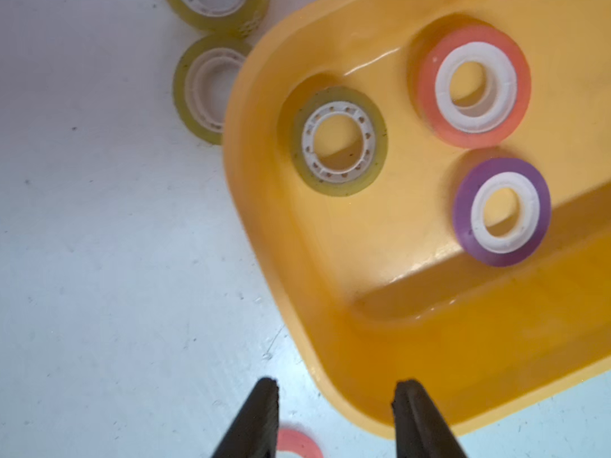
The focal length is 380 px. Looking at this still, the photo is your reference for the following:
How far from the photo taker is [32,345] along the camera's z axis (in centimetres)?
22.2

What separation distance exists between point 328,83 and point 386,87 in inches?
1.18

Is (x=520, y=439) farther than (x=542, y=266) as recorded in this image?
Yes

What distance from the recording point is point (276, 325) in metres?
0.22

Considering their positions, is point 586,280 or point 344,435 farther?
point 344,435

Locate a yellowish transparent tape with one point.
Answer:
[342, 187]

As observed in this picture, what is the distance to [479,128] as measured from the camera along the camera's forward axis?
0.569 feet

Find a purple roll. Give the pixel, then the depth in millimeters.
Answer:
(465,218), 192 millimeters

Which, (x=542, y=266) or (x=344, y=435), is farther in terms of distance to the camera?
(x=344, y=435)

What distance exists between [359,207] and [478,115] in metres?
0.07

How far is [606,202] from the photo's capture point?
0.20 m

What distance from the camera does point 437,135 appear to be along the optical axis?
0.18 meters

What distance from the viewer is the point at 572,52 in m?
0.18

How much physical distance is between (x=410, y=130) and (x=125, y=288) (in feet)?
0.56

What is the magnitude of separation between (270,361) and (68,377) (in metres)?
0.11

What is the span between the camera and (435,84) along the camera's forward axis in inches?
6.67

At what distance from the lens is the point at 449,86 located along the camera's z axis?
18.4cm

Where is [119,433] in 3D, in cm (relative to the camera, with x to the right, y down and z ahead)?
(-10.4, 10.6, 23.3)

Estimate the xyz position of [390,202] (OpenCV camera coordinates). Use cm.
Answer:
(4.6, -1.4, 19.8)

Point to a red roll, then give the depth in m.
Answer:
(427, 107), 0.173 m

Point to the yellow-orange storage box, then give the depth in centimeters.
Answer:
(436, 352), 19.3 centimeters
